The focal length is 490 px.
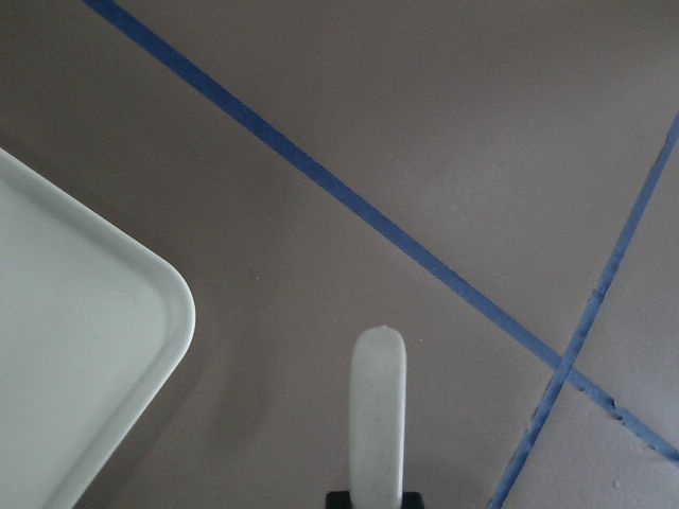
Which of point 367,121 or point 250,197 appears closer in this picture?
point 250,197

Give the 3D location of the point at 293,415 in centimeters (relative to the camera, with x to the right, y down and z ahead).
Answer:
(-2.4, 8.3, 25.9)

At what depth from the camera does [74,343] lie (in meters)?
0.226

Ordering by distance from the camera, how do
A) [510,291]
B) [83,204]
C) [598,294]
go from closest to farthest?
[83,204] < [510,291] < [598,294]

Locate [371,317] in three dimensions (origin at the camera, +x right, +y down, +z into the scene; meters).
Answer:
(0.018, 0.034, 0.277)

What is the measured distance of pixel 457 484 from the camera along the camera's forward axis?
11.37 inches

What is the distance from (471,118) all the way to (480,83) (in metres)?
0.024

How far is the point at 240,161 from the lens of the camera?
0.850 ft

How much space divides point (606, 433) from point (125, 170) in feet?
1.103

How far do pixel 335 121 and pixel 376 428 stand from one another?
18.3 centimetres

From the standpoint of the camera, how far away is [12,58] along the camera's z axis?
0.227 metres

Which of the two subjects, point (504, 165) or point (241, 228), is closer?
point (241, 228)

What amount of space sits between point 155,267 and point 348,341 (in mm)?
108

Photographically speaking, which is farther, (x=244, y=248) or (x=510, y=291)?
(x=510, y=291)

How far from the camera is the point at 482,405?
11.72 inches

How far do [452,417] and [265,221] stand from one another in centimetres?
15.8

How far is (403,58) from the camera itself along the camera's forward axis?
294 millimetres

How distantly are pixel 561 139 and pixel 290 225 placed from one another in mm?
197

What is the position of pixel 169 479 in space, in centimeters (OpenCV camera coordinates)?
(-8.2, 10.7, 23.7)

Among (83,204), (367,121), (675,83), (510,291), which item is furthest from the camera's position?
(675,83)

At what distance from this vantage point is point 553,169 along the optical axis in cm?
32.7

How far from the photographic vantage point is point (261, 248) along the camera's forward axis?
259 millimetres

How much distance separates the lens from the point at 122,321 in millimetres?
233
